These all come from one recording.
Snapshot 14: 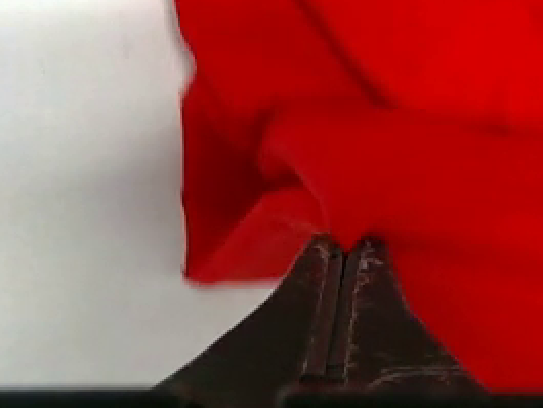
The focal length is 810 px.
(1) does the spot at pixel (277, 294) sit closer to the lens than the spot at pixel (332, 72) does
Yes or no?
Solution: Yes.
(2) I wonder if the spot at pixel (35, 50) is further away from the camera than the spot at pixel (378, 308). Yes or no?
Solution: Yes.
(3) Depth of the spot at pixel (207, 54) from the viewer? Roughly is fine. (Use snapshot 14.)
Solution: 28 centimeters.
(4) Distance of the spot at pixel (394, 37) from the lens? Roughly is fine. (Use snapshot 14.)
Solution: 29 centimeters.
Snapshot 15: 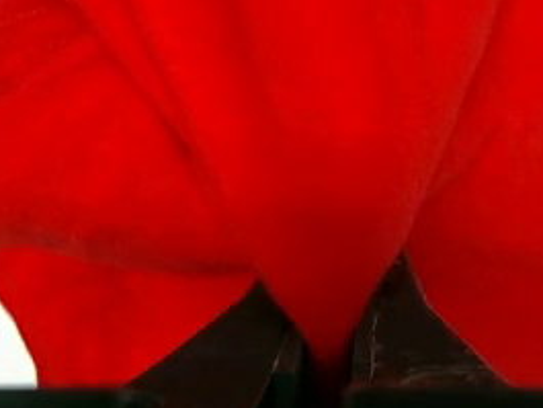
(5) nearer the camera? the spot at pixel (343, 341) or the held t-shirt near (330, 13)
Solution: The spot at pixel (343, 341).
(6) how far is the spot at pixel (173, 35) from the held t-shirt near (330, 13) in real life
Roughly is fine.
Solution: 3 centimeters.
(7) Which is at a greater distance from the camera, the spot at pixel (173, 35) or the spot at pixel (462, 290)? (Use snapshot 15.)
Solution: The spot at pixel (462, 290).
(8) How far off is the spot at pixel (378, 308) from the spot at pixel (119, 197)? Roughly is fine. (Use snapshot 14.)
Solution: 21 centimeters.
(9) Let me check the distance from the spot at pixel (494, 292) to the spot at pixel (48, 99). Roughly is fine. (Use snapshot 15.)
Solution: 9 centimeters.
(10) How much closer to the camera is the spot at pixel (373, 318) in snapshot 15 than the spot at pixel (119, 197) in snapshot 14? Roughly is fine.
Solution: 20 centimeters.
